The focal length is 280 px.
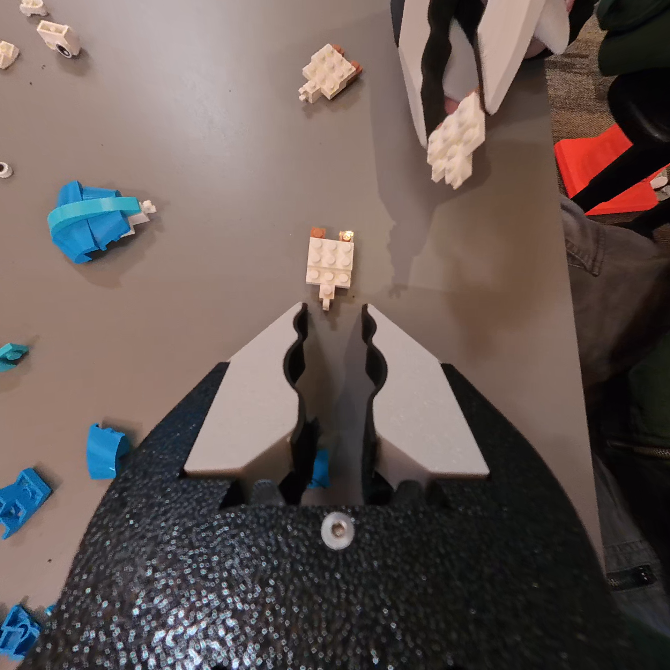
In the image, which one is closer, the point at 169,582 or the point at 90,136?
the point at 169,582

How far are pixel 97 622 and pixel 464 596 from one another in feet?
0.176

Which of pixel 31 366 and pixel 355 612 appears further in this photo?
pixel 31 366

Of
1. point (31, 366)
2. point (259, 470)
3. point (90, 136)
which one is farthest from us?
point (90, 136)

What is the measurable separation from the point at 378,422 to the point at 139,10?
0.990 ft

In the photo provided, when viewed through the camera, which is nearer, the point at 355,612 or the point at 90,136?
the point at 355,612

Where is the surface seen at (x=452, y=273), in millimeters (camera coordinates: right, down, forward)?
(69, -36, 165)

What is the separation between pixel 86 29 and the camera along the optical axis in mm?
182

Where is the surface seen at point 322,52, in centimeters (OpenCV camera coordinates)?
(-0.8, -17.6, 17.5)

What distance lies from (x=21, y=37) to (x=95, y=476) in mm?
272

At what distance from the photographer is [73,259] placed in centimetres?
14.5

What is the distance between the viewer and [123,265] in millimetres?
154

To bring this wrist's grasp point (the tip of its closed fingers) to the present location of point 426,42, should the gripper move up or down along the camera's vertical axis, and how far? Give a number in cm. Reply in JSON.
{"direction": "up", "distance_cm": 12.5}

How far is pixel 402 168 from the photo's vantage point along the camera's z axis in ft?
0.582

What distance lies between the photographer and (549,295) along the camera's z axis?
16.6 centimetres

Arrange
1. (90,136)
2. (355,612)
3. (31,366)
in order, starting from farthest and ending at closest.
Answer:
(90,136), (31,366), (355,612)

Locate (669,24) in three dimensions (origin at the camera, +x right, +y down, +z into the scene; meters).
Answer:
(0.202, -0.188, 0.170)

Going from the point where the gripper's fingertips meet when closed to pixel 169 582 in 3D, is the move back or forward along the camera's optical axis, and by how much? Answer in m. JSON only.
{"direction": "back", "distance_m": 0.109}

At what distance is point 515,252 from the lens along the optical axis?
0.170 meters

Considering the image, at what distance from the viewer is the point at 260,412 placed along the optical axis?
77 millimetres

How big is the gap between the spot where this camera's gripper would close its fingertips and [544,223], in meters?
0.144

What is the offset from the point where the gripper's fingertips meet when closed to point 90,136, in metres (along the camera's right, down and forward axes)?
(-0.146, -0.103, 0.015)

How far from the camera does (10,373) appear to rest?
139 mm

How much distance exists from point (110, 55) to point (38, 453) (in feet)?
0.784

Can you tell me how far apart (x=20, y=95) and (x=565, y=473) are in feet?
1.242

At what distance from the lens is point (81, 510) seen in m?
0.129

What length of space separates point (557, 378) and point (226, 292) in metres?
0.189
